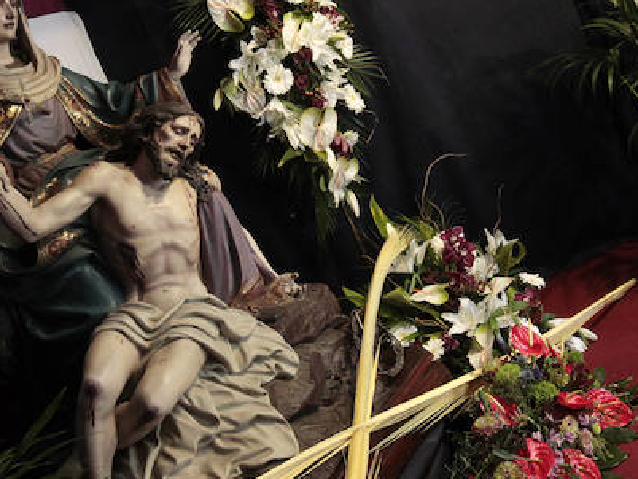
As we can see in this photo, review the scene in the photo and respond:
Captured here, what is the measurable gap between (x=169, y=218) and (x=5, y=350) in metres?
0.71

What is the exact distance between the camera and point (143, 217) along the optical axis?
2768 millimetres

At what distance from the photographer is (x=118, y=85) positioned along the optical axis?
3468 mm

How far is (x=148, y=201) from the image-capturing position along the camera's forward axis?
279 cm

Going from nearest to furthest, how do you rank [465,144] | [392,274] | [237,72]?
[392,274] → [237,72] → [465,144]

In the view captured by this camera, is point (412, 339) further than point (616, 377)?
No

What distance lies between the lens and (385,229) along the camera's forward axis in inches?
101

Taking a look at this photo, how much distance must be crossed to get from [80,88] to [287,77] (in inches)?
32.3

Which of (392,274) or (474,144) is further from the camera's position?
(474,144)

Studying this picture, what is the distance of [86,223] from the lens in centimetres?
290

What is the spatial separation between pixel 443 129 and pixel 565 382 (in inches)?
86.8

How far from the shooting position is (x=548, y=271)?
15.4ft

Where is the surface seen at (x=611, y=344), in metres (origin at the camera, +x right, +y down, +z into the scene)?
(1.17, 0.43, 3.57)

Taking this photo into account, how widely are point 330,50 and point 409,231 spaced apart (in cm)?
146

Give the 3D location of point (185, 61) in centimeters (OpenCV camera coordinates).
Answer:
(-51, -68, 351)

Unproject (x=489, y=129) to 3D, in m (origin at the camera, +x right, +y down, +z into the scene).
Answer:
(0.88, -0.56, 4.57)

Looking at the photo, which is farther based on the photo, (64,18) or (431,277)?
(64,18)

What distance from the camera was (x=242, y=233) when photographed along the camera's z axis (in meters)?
3.33

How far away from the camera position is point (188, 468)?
2392 mm

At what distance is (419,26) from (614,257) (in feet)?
5.07

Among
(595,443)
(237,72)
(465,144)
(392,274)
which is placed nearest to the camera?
(595,443)

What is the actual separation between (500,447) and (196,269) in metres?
1.10

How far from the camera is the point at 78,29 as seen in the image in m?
4.36
